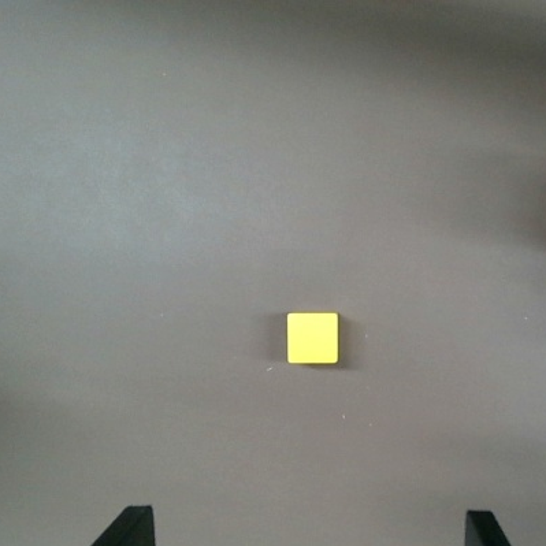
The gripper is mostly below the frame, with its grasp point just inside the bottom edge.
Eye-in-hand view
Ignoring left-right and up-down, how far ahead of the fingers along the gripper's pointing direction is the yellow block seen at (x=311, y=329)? 36.3 cm
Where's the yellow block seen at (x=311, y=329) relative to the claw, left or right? left
